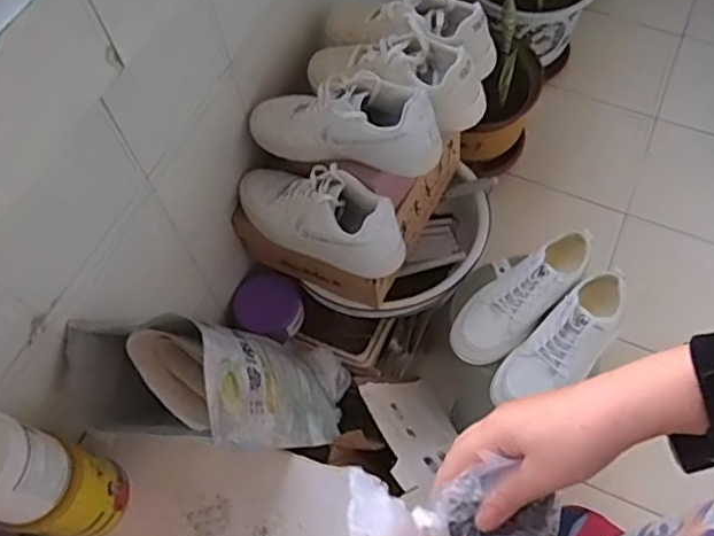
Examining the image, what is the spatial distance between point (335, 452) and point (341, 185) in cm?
37.3

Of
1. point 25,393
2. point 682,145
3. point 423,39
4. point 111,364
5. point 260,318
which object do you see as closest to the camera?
point 25,393

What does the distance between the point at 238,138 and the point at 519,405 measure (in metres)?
0.674

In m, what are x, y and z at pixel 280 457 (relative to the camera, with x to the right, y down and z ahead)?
(-0.094, 0.234, 0.827)

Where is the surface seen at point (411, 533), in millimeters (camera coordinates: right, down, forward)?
(32, 155, 389)

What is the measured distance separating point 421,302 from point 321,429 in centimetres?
27.9

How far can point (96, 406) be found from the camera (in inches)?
30.75

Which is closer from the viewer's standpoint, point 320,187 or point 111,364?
point 111,364

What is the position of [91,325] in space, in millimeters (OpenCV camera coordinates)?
(-304, 66, 765)

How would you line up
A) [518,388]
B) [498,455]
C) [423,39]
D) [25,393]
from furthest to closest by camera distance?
[518,388], [423,39], [25,393], [498,455]

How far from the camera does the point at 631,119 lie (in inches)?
66.76

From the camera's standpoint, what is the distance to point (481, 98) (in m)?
0.932

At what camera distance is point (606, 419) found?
390mm

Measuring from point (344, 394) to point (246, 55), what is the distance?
1.889ft

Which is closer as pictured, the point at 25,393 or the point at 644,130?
the point at 25,393

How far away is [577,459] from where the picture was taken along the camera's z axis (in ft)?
1.298

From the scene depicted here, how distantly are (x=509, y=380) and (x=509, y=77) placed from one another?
0.675 m

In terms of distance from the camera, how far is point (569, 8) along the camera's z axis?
1.521 meters

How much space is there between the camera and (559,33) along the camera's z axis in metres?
1.556

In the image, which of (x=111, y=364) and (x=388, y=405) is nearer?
(x=111, y=364)

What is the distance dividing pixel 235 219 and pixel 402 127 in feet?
1.127

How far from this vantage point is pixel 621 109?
5.624 ft

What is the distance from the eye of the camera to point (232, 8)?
1.041 m
